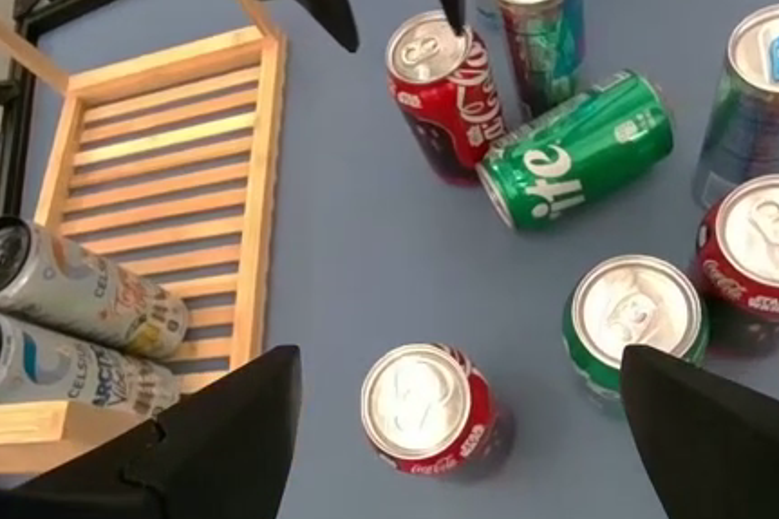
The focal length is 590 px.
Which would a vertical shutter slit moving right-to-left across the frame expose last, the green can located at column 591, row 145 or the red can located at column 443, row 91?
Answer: The red can
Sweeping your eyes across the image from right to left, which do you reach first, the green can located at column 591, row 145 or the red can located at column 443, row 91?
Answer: The green can
